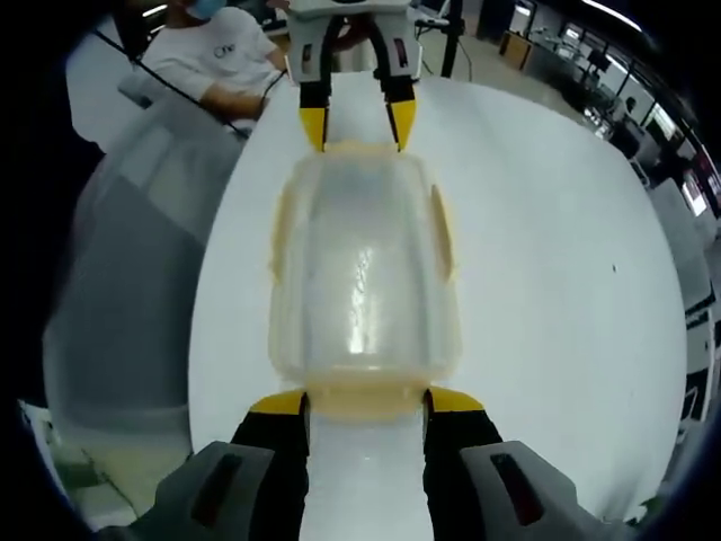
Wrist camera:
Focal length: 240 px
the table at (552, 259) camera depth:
23.0 cm
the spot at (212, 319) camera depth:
21.5 cm
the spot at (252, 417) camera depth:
7.6 cm
